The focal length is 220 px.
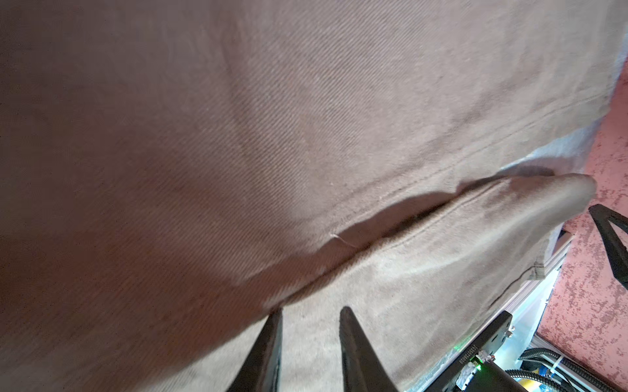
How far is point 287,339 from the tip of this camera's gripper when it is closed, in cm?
4.2

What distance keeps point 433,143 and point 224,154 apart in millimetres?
108

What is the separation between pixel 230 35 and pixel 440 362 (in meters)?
0.362

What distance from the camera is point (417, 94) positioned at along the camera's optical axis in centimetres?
10.6

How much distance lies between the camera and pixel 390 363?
0.191m

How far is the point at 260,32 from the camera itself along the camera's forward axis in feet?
0.229

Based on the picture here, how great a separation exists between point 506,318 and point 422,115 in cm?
37.6

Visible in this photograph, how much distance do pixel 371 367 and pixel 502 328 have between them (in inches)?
15.48

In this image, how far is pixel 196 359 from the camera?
3.69 inches

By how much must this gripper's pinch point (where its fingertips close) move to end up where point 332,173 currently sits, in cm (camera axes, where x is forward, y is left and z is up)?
(0.5, -1.0, 5.9)

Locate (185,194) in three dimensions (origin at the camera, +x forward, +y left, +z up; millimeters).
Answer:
(76, 44, 0)

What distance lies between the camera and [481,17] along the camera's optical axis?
0.112 m

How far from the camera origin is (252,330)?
10.4 centimetres

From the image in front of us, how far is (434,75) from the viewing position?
0.108 m

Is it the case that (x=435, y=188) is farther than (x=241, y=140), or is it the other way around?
(x=435, y=188)

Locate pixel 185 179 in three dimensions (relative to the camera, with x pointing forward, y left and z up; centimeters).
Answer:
(7.5, 4.3, 0.5)

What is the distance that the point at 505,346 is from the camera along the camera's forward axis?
16.28 inches

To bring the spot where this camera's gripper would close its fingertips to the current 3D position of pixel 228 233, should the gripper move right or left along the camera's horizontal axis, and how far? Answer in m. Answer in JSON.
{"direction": "left", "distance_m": 0.032}

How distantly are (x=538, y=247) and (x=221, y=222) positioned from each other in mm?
402

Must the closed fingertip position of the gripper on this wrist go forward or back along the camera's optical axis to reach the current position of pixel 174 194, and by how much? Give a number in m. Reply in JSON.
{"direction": "back", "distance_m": 0.020}

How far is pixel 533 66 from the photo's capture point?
15.1 cm

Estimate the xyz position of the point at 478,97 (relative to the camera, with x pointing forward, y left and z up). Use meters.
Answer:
(0.131, -0.099, 0.054)

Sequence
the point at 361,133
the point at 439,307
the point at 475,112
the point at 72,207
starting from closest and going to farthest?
the point at 72,207 → the point at 361,133 → the point at 475,112 → the point at 439,307

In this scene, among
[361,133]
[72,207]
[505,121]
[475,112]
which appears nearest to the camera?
[72,207]

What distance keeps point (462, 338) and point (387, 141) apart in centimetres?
30.8

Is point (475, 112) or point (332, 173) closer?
point (332, 173)
